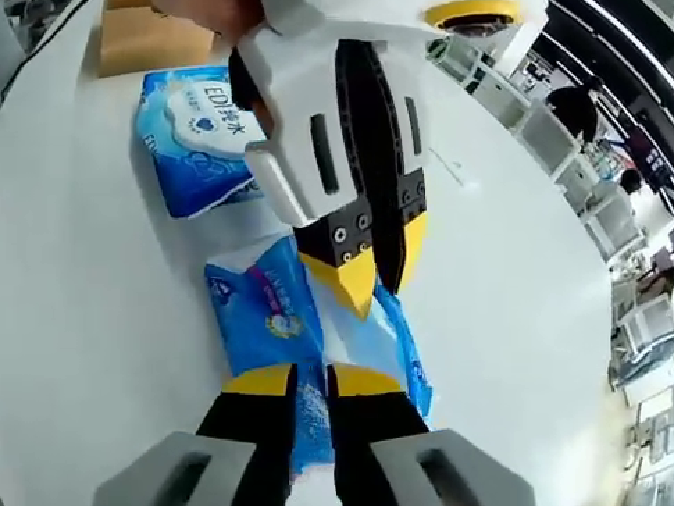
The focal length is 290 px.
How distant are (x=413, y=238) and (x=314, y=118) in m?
0.074

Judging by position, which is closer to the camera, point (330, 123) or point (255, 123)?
point (330, 123)

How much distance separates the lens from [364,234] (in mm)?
112

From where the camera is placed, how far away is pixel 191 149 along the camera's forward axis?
0.177 m

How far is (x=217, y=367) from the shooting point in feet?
0.487

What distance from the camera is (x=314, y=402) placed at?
0.376 feet

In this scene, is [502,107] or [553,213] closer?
[553,213]

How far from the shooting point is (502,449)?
0.608 ft

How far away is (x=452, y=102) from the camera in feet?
2.116

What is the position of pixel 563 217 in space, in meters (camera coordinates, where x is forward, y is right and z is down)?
(0.573, 0.577, -0.078)

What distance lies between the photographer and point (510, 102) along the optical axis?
2359mm

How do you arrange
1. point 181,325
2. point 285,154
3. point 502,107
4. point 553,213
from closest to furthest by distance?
point 285,154 < point 181,325 < point 553,213 < point 502,107

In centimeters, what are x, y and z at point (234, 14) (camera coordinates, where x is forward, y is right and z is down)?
(6.2, -2.9, -7.2)

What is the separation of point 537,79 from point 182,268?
6.391 metres

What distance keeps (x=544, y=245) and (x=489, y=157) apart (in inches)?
8.24

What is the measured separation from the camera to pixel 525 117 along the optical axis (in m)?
1.523

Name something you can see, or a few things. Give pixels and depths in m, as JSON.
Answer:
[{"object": "brown shoe box", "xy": [152, 35], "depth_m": 0.223}]

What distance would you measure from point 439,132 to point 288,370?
0.483 m
